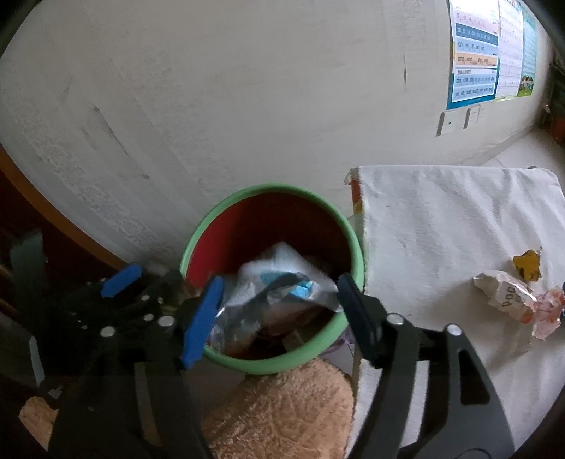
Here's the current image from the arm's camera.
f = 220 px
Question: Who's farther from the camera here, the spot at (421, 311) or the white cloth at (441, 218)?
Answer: The white cloth at (441, 218)

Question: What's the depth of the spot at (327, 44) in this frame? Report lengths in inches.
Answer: Approximately 10.7 in

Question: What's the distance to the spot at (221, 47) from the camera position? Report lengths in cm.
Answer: Approximately 23.8 cm

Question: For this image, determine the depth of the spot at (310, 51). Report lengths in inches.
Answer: Approximately 11.0 in

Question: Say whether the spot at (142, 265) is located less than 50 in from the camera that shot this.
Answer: Yep

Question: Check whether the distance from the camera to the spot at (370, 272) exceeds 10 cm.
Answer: Yep

